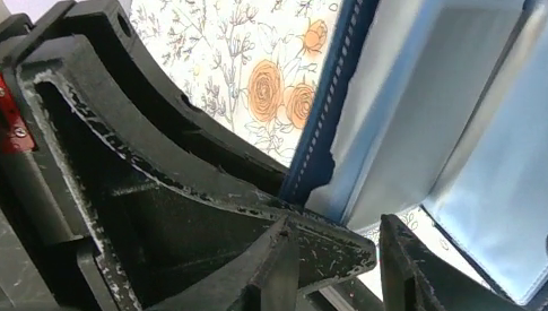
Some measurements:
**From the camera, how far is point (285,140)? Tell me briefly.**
Maybe 29.7 centimetres.

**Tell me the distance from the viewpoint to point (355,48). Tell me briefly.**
12.3 centimetres or so.

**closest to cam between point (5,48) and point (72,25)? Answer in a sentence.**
Pretty sure it's point (5,48).

